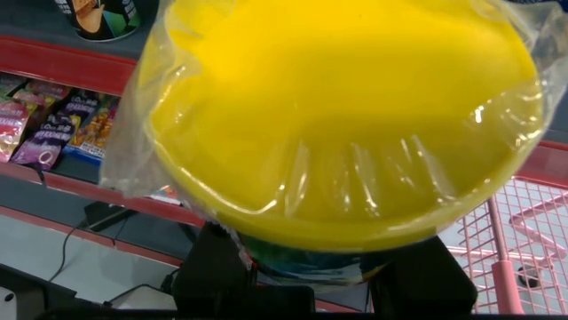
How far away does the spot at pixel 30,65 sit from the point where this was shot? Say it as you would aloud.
Three hundred eleven millimetres
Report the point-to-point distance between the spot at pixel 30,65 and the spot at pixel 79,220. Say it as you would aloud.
Eight hundred ninety-three millimetres
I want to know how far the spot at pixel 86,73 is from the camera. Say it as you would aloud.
Three hundred millimetres
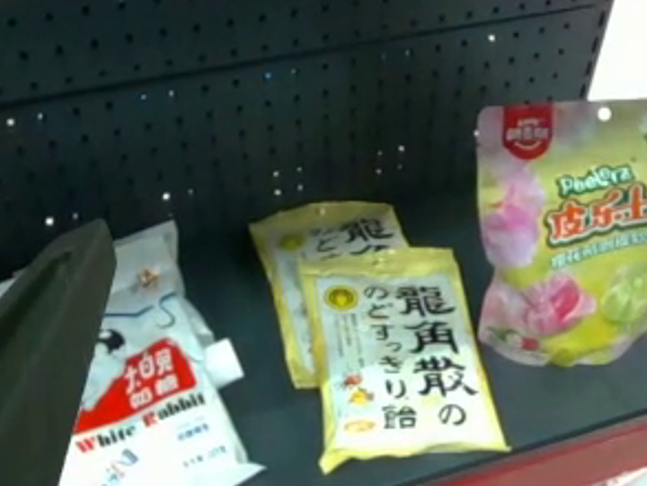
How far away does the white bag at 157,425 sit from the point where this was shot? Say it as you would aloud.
Four hundred seventy-six millimetres
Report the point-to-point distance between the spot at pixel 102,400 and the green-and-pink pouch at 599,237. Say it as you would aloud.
Three hundred fifty-five millimetres
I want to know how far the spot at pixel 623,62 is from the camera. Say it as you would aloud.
Seven hundred eight millimetres
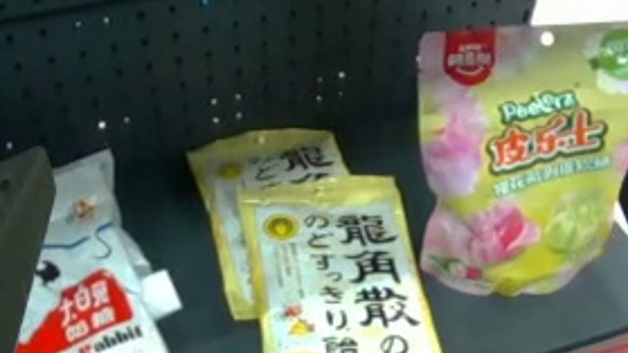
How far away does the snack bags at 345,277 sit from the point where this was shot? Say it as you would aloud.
Five hundred thirty-six millimetres
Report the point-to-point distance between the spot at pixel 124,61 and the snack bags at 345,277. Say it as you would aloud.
Two hundred forty millimetres
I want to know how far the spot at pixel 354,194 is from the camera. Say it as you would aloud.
Five hundred ninety-eight millimetres
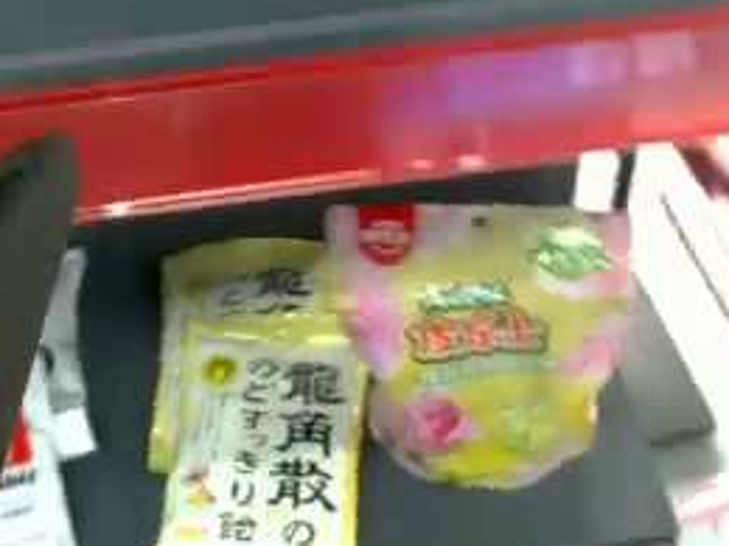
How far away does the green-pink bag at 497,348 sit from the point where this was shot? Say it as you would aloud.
Five hundred thirty-eight millimetres
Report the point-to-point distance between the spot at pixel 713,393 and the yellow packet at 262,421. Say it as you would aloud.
Seven hundred thirty-two millimetres
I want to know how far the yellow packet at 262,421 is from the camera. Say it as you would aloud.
Six hundred twenty-one millimetres
